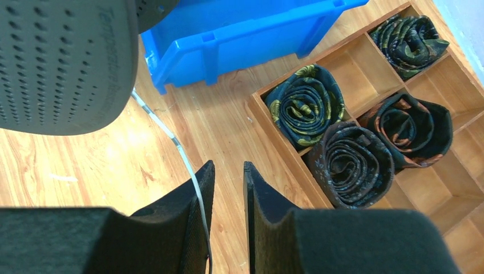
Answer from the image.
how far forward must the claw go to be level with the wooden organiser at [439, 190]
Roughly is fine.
8 centimetres
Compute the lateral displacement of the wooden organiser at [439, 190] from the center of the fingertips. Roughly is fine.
right: 28 centimetres
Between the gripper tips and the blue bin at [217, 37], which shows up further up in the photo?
the blue bin at [217, 37]
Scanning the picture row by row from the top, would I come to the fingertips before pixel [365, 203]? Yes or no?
yes
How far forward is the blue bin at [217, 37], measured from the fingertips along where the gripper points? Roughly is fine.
13 centimetres
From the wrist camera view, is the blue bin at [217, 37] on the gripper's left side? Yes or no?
yes
